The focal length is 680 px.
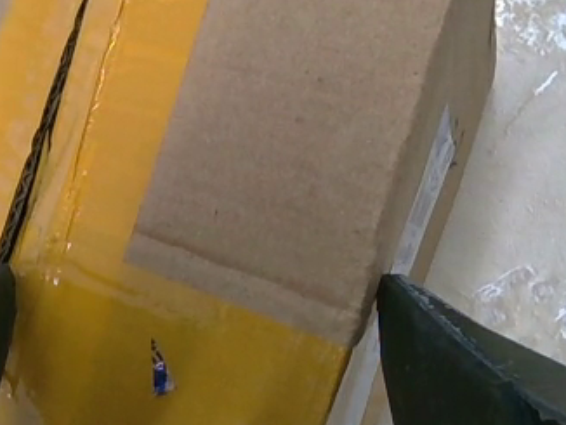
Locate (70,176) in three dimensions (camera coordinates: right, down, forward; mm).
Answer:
(-46, -8, 144)

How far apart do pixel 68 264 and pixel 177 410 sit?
38mm

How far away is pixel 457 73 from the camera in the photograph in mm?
169

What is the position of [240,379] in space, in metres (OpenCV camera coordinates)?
(-0.008, 0.032, 0.132)

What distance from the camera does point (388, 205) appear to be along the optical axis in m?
0.131

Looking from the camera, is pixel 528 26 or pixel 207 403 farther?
pixel 528 26

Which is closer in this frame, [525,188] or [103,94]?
[103,94]

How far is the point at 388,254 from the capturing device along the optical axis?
143 millimetres

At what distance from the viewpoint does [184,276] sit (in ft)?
0.449

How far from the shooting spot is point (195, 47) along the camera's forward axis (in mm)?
141

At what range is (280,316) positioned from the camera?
132mm

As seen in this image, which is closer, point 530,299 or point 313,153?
point 313,153

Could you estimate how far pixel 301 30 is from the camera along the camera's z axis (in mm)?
136

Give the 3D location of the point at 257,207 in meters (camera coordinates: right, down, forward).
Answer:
(-0.005, -0.001, 0.135)

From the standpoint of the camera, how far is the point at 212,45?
5.52 inches

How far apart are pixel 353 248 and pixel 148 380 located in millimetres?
49

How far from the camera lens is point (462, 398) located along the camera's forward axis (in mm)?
99

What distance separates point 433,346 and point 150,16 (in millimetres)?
89

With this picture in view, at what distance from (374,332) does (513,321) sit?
159 mm

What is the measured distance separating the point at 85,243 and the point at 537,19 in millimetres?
232

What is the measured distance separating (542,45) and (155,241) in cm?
22.0
